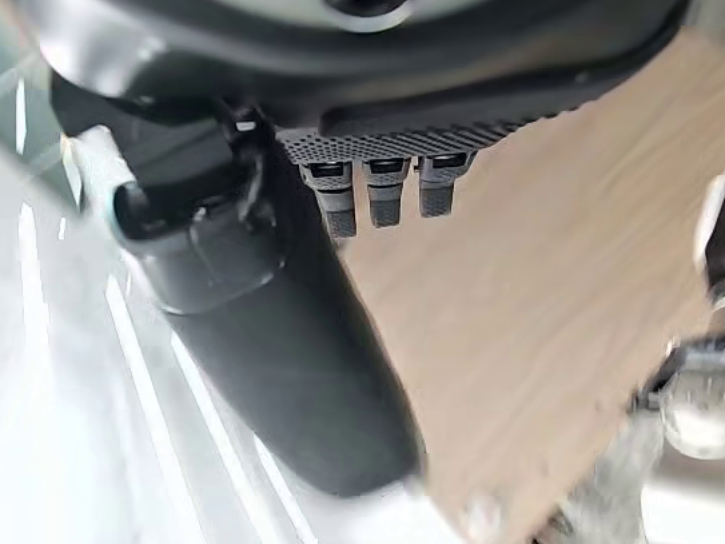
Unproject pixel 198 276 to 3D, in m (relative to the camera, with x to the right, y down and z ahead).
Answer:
(-0.025, 0.001, 0.060)

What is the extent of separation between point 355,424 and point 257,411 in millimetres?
19

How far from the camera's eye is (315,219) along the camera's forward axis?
0.066 meters

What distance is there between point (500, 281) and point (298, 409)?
2.442ft

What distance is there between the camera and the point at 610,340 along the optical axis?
73.8 cm

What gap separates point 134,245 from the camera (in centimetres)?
5.6

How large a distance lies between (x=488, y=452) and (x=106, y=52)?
32.22 inches

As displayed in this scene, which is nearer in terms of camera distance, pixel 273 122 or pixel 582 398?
pixel 273 122

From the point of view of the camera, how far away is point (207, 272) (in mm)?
59

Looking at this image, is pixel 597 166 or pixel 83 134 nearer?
pixel 83 134

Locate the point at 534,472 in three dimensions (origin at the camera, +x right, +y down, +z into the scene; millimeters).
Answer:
(303, 354, 732)

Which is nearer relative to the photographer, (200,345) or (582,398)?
(200,345)

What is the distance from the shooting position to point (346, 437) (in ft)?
0.260

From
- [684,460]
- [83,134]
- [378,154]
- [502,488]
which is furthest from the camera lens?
[502,488]

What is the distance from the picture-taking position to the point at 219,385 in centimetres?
7.3

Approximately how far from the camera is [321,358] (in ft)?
0.231

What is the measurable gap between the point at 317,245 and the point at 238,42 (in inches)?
1.21

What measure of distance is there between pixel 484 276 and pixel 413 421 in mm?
717

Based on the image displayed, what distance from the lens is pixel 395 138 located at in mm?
73

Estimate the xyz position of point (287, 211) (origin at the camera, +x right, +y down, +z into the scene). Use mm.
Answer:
(-11, -9, 60)

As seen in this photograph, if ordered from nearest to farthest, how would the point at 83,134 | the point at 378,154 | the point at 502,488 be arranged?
the point at 83,134
the point at 378,154
the point at 502,488

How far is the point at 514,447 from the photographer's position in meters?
0.737
